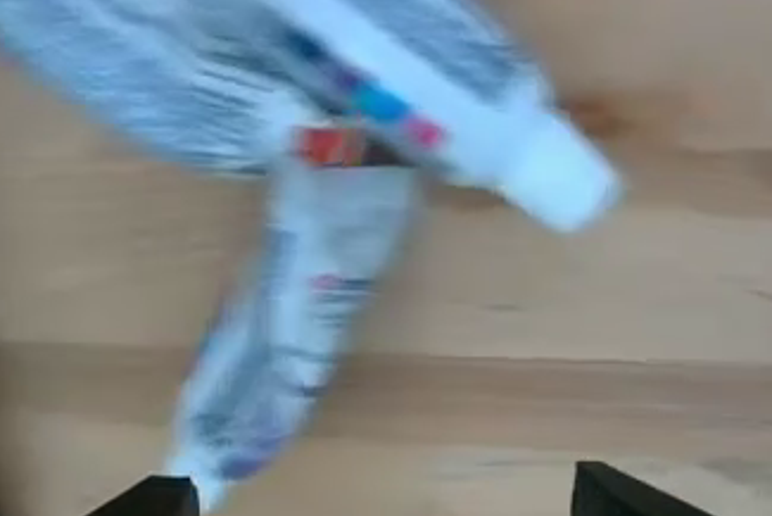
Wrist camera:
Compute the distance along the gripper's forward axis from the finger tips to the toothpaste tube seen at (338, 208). 6.2 centimeters
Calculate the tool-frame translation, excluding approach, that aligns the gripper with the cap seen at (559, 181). Right: 3.6 centimeters; up: 3.7 centimeters
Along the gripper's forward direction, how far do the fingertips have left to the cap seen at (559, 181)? 4.8 centimeters
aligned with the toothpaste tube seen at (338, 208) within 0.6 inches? No
